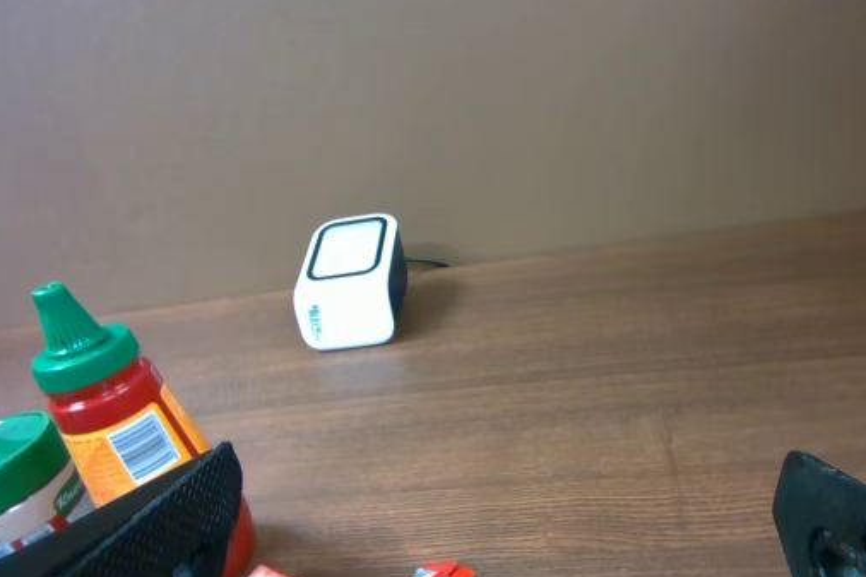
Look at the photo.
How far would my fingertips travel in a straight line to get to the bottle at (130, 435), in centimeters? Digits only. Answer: 24.0
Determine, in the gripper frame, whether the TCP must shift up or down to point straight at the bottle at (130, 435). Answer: down
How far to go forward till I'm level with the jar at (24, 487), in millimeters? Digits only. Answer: 144
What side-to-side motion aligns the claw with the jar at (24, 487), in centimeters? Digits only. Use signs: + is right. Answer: -25.5
